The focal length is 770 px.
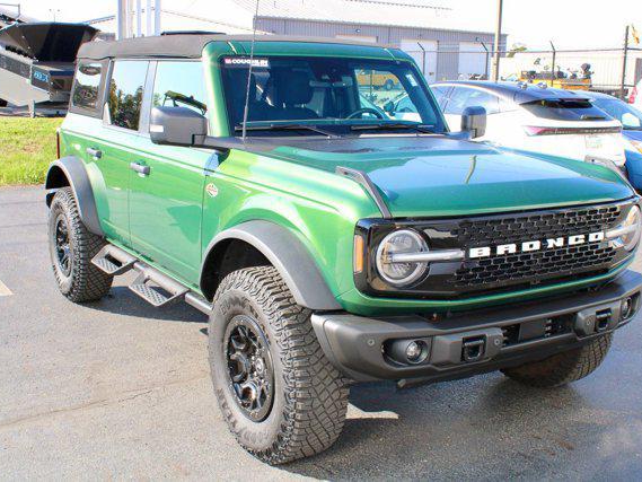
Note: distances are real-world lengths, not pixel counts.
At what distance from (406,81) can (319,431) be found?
2.64 m

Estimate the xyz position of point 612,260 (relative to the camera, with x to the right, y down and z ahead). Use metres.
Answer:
(1.42, 0.09, 3.78)

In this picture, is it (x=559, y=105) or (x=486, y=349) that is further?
(x=559, y=105)

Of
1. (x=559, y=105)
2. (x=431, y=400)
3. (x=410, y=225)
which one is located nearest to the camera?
(x=410, y=225)

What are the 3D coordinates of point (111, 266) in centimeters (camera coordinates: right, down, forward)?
(-146, 18, 538)

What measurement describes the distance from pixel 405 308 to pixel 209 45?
2067 millimetres

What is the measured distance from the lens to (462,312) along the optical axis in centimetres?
338

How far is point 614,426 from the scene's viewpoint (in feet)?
13.4

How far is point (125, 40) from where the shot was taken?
543 cm

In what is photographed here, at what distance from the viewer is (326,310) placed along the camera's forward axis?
3281mm

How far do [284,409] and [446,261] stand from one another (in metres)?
0.96

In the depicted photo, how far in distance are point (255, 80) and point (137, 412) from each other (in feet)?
6.37

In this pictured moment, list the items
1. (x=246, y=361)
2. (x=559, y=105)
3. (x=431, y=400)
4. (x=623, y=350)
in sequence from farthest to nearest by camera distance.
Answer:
(x=559, y=105)
(x=623, y=350)
(x=431, y=400)
(x=246, y=361)

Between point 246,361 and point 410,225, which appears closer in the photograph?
point 410,225

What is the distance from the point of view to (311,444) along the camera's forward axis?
3.46 meters

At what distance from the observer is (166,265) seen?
15.6 feet

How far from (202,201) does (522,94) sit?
6602 mm

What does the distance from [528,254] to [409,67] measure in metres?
2.21

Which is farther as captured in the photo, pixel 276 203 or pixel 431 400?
pixel 431 400

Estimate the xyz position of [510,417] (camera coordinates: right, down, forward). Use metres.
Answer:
(1.03, 0.96, 4.21)

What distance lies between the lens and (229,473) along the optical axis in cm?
353

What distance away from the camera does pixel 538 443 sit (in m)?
3.89

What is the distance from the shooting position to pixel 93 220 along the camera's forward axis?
5.60 metres
